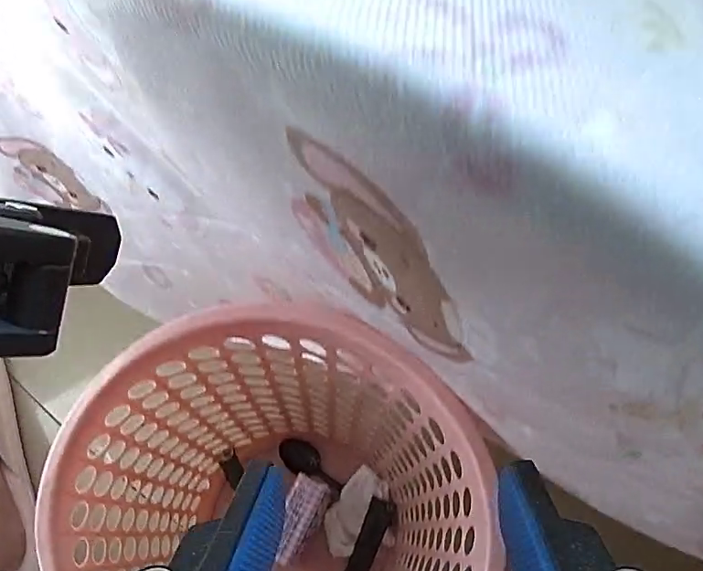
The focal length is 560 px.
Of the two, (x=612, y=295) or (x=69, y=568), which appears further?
(x=69, y=568)

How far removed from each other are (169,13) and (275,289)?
0.223 metres

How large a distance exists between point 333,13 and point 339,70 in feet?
0.042

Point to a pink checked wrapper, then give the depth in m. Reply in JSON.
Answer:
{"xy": [303, 510], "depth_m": 0.405}

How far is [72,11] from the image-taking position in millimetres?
128

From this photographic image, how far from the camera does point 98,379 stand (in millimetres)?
279

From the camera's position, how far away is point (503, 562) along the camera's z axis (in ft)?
0.794

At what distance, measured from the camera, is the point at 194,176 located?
0.206 metres

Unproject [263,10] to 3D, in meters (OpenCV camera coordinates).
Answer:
(-0.017, -0.053, 0.098)

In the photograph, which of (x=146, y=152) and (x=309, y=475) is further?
(x=309, y=475)

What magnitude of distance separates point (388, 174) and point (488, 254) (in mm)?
25

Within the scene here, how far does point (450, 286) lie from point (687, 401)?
60 mm

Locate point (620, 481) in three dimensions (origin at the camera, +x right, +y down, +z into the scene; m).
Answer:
(0.090, 0.065, 0.166)

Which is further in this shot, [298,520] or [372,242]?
[298,520]

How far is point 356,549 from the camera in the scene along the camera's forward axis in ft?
1.407

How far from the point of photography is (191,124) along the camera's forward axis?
0.149 metres

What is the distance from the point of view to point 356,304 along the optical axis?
0.210 metres

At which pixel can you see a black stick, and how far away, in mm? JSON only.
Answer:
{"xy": [362, 560], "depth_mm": 427}

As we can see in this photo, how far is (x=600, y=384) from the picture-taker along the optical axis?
0.119m
